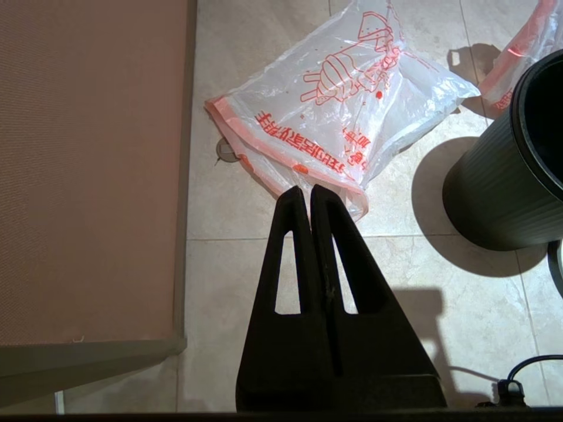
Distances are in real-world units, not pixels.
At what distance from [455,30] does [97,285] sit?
93.2 cm

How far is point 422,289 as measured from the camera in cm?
67.6

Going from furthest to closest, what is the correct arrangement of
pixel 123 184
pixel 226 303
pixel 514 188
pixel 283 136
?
pixel 283 136, pixel 226 303, pixel 514 188, pixel 123 184

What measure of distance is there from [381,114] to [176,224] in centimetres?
43.9

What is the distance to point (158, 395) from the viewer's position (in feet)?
1.98

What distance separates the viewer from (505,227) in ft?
1.95

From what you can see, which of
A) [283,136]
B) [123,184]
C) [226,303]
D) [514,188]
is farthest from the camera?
[283,136]

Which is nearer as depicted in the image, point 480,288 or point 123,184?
point 123,184

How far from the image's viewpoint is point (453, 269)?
2.260 feet

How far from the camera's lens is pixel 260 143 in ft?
2.38

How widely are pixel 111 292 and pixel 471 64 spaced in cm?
87.6

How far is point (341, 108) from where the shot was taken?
74.0cm

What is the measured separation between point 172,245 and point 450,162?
0.55 m

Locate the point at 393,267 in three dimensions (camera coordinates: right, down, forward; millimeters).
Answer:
(200, 101, 686)

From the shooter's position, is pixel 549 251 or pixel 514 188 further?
pixel 549 251

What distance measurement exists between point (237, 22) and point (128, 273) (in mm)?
663

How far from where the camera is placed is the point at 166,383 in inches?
23.88

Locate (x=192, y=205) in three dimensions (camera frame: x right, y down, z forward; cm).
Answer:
(-16.2, -1.0, 69.8)

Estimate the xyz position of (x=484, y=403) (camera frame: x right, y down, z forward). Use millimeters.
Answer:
(326, 310, 610)

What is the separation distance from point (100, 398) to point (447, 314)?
593 mm

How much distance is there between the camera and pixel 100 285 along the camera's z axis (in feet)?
1.19

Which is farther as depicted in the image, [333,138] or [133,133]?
[333,138]

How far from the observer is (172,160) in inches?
24.24
